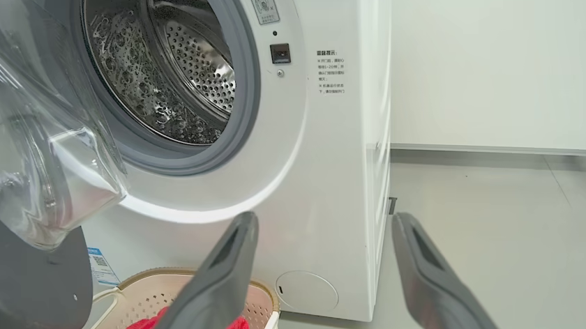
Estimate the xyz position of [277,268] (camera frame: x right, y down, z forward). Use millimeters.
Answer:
(-27, 169, 550)

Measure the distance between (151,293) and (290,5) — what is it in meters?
0.49

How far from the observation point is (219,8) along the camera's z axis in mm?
404

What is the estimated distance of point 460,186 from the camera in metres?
0.95

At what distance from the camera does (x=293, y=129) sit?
1.457 ft

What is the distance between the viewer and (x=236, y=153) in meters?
0.49

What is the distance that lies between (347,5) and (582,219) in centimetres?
80.4

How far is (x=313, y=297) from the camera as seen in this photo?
0.56m

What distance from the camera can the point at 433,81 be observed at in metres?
0.93

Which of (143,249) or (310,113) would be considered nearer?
(310,113)

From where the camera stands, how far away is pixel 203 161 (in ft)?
1.66

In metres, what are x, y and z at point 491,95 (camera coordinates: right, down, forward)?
(0.516, -0.181, 0.899)

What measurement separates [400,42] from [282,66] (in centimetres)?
60.5

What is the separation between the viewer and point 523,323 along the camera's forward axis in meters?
0.54

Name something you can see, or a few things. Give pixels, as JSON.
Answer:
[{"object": "blue label", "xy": [98, 261]}]

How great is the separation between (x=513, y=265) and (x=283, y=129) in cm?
57.3

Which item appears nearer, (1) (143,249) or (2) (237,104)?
(2) (237,104)

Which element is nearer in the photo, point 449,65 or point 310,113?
point 310,113
